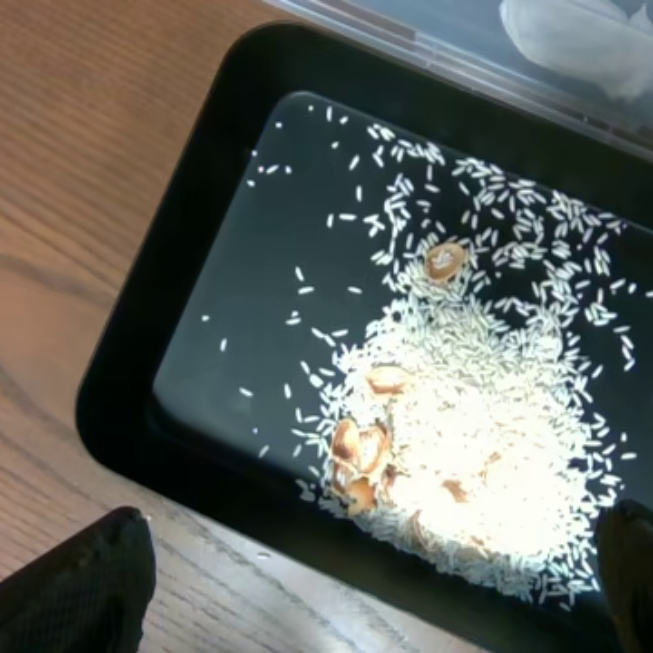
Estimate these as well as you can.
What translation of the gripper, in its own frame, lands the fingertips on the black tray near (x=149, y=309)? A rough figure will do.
9 centimetres left, 3 centimetres down, 15 centimetres forward
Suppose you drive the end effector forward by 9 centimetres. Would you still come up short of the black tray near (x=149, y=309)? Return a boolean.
true
